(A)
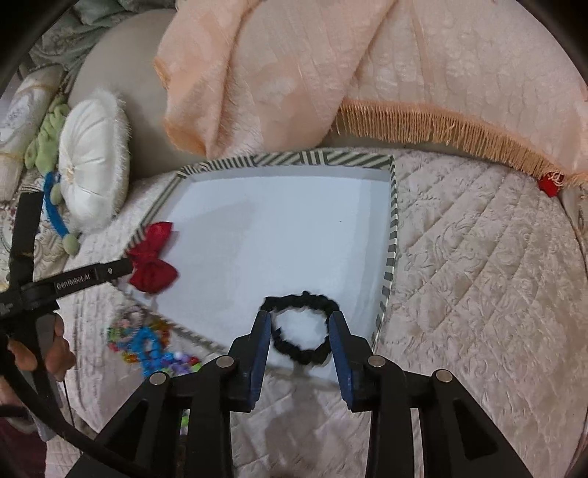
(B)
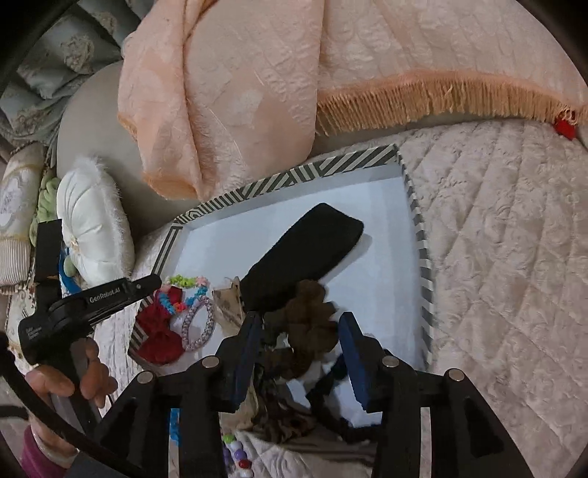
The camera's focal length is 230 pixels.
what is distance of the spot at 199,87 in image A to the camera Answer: 24.5 centimeters
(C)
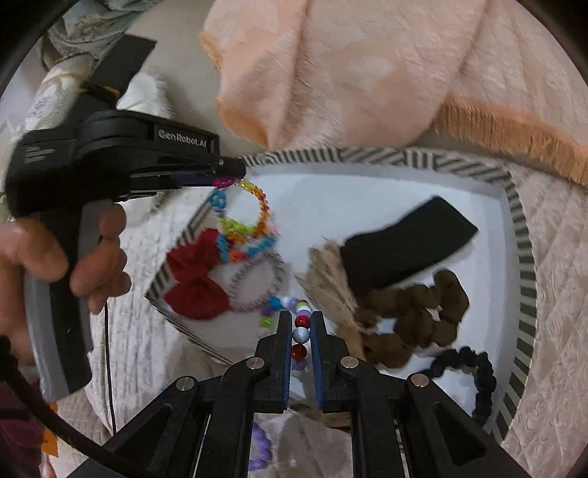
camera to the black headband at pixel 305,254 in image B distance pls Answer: 16.8 centimeters
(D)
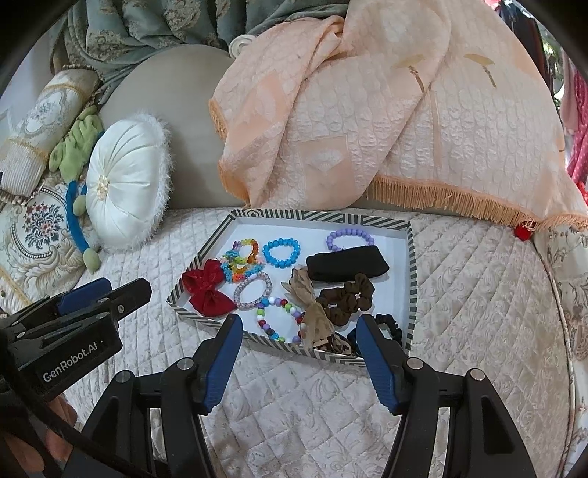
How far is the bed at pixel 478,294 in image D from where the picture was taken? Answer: 24.8 centimeters
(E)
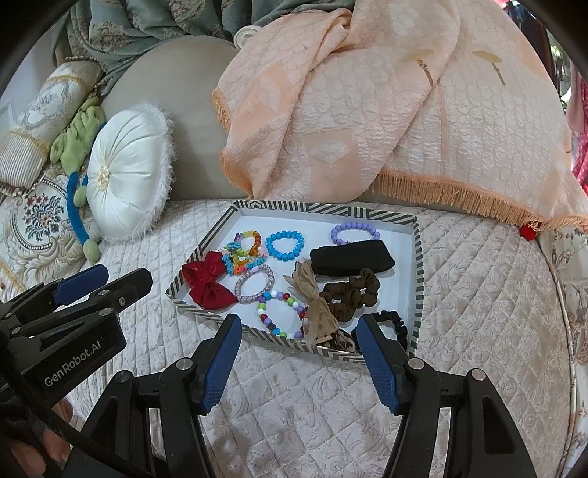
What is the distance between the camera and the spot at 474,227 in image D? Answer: 33.8 centimeters
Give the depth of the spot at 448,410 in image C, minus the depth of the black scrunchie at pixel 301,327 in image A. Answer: -13.3 centimeters
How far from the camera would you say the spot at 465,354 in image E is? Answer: 19.4 centimeters
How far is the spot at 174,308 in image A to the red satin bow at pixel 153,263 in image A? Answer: 7.4 centimeters
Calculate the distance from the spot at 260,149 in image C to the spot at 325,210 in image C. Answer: 24.7 centimeters
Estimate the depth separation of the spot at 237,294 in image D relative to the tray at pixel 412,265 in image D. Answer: 4.3 centimeters
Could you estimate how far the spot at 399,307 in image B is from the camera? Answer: 13.8 centimeters
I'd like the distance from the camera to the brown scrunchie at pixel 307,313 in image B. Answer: 13.6 centimeters
